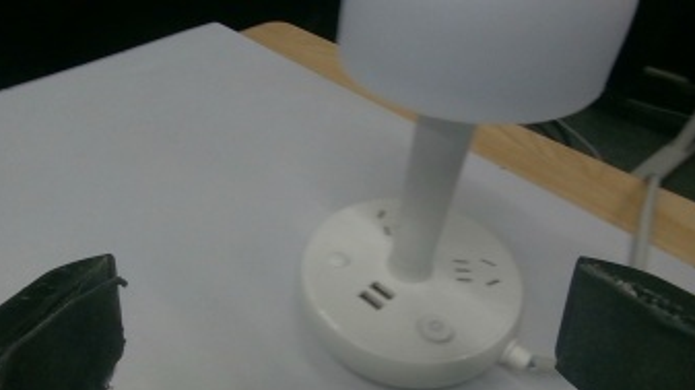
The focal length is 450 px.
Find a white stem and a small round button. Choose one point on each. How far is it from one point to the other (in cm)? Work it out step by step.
White stem: pixel (442, 139), depth ≈ 17.4 cm
Small round button: pixel (436, 331), depth ≈ 20.9 cm
Gap across the image ≈ 8.2 cm
Depth gap = 20.9 - 17.4 = 3.5 cm
Distance = √(gap across the image² + depth gap²) = √(8.2² + 3.5²) = 8.9 cm
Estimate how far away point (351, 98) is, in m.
0.422
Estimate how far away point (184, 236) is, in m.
0.300
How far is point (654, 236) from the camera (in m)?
0.320
